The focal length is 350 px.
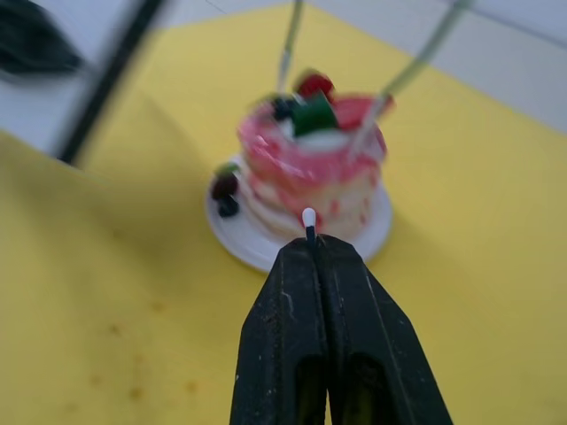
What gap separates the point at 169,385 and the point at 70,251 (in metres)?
0.102

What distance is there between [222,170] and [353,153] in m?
0.086

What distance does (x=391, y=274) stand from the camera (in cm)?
20.5

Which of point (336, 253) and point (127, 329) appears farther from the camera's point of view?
point (127, 329)

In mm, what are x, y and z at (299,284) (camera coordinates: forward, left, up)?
(70, -4, -14)

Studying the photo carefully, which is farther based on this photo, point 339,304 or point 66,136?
point 66,136

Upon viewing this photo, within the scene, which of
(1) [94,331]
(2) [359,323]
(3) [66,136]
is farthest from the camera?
(1) [94,331]

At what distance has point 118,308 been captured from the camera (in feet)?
0.596

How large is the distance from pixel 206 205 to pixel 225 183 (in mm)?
18

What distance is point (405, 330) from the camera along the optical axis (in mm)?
63

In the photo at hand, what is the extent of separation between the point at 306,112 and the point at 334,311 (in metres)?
0.126

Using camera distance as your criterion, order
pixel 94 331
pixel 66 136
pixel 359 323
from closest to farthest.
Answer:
1. pixel 359 323
2. pixel 66 136
3. pixel 94 331

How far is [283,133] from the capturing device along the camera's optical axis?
17.8 centimetres

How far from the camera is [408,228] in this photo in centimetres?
22.7

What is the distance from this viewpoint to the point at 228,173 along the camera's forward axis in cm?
21.8

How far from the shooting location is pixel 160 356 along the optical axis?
0.550 ft

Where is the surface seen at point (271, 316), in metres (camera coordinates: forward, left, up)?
(0.065, 0.002, -0.019)

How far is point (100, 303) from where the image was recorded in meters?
0.183

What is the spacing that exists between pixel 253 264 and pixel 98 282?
8.6 centimetres

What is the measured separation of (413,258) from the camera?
21.2cm

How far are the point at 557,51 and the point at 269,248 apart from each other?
1.647 ft

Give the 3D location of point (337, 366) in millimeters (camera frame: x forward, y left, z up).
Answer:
(60, -10, -27)

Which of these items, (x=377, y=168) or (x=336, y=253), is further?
(x=377, y=168)
